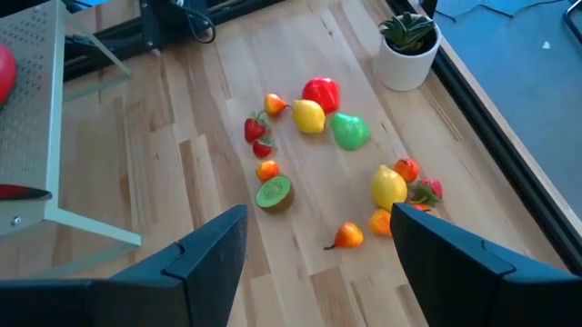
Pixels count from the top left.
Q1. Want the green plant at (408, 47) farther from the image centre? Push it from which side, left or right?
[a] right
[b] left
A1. [b] left

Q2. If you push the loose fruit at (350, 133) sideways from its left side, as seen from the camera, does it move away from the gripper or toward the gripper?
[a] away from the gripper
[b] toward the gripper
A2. [a] away from the gripper

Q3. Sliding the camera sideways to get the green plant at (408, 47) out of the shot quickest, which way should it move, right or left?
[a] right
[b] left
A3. [b] left

